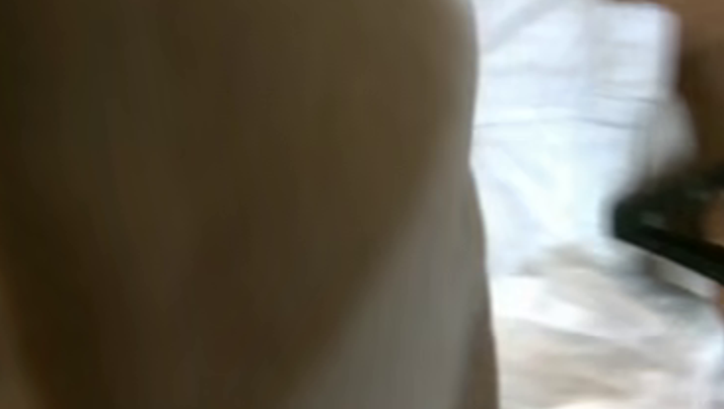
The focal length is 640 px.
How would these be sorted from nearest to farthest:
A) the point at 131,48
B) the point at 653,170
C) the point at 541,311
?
1. the point at 131,48
2. the point at 541,311
3. the point at 653,170

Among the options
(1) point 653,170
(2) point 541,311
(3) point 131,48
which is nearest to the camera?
(3) point 131,48

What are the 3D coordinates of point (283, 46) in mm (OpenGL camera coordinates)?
(-29, 56, -234)

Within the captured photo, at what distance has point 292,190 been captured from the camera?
23.4cm

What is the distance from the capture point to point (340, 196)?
238 mm

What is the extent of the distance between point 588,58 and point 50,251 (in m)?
0.27

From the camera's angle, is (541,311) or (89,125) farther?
(541,311)

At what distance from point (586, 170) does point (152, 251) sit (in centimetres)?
22.0

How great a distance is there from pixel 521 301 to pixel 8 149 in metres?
0.24

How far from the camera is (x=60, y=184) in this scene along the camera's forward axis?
23.0 cm

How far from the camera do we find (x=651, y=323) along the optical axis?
1.075 ft

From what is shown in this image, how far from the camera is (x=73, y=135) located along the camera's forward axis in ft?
0.75

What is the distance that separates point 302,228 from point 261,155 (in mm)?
30

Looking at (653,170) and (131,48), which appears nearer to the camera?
(131,48)

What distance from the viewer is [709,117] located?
35.6 cm

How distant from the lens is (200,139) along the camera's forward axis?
0.23 m

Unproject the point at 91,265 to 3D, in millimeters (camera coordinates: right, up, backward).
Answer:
(-97, -22, -227)

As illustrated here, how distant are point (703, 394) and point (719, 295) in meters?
0.06

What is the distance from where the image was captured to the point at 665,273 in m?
0.34

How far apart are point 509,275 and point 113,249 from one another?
7.36 inches

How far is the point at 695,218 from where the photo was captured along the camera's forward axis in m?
0.32

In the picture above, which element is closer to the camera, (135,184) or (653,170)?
(135,184)

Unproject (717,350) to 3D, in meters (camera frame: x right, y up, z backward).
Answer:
(0.182, -0.075, -0.328)
